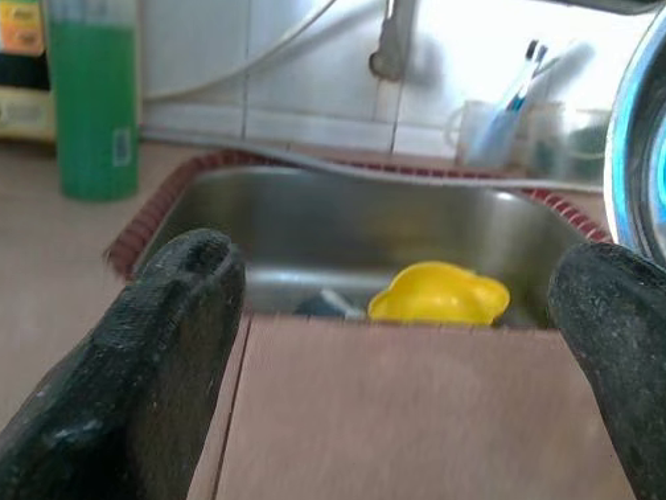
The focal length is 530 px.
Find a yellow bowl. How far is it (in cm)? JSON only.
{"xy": [432, 291], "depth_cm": 57.6}
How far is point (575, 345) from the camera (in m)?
0.094
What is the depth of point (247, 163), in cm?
60.4
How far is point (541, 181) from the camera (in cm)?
62.8
